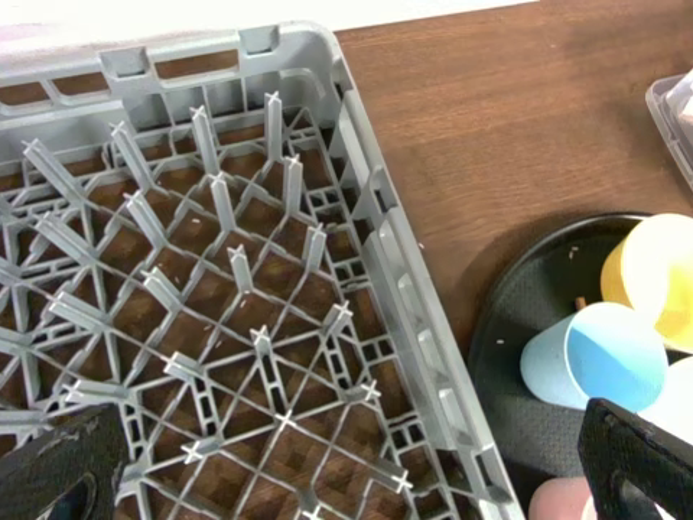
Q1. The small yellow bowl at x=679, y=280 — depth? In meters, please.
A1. 0.426

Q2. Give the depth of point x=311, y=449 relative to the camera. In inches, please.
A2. 13.6

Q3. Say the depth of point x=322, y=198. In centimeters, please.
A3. 40.2

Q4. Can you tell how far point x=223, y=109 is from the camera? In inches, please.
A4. 16.1

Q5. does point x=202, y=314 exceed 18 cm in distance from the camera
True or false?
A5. true

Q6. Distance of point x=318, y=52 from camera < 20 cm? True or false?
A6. false

